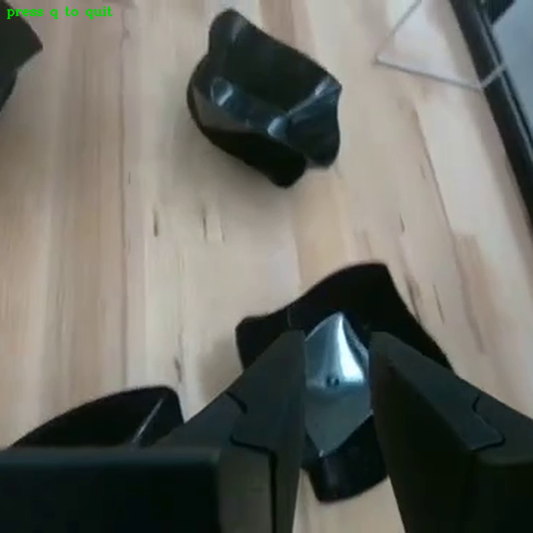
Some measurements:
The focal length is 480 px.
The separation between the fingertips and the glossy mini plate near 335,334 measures 0.133 m.
